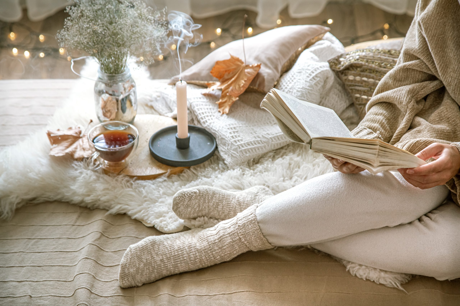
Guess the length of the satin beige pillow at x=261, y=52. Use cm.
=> 41.5 cm
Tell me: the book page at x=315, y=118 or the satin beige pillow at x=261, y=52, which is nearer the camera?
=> The book page
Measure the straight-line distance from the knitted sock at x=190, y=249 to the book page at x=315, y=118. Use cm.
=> 33.6 cm
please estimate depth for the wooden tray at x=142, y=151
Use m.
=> 1.312 m
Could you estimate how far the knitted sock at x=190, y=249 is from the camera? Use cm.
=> 107.6 cm
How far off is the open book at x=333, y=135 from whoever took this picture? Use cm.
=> 95.4 cm
